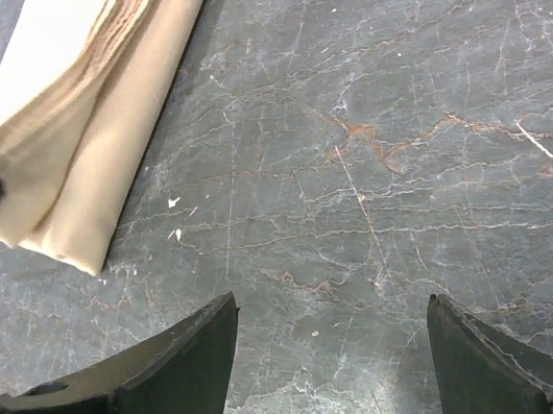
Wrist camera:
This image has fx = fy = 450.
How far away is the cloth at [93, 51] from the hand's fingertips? About 0.252 metres.
